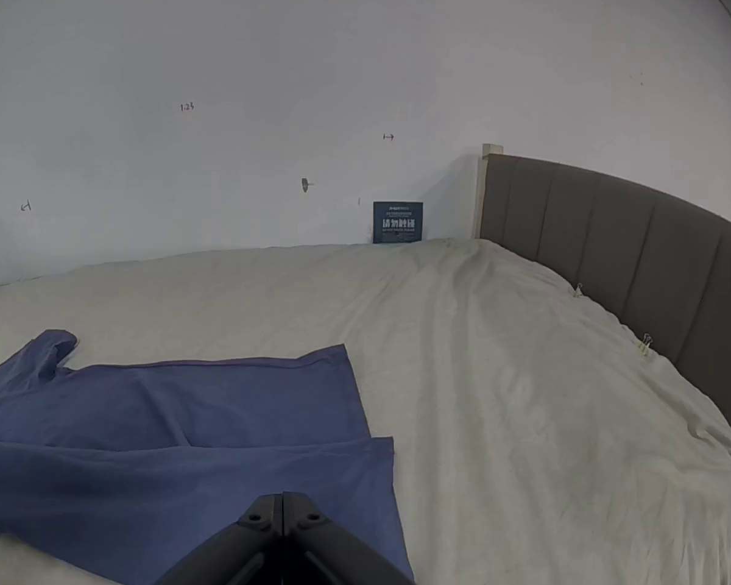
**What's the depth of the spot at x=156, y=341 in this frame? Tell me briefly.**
That's 47.8 cm.

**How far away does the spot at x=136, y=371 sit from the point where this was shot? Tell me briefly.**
Maybe 38.8 cm.

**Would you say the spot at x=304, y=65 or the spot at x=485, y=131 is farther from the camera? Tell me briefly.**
The spot at x=485, y=131 lies farther out.

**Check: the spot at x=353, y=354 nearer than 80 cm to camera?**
Yes

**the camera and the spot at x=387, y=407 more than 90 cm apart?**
No

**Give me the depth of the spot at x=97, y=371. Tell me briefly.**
Maybe 37.5 cm.

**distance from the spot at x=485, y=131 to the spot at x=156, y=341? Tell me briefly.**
That's roughly 120.4 cm.

